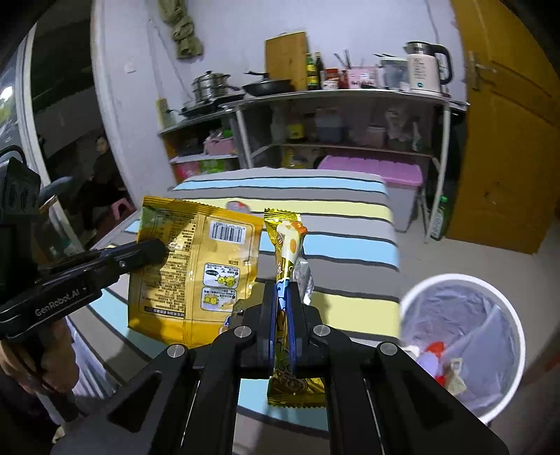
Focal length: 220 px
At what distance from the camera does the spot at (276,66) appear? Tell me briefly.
1066 millimeters.
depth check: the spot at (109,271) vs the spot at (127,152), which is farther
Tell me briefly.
Farther: the spot at (127,152)
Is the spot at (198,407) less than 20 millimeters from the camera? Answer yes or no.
No
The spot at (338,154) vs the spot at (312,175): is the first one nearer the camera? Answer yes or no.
No
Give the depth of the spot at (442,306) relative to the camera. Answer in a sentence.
It's 278 millimeters away.
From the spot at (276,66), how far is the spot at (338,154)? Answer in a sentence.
I get 712 millimeters.
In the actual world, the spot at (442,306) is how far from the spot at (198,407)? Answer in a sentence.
It's about 395 millimeters.
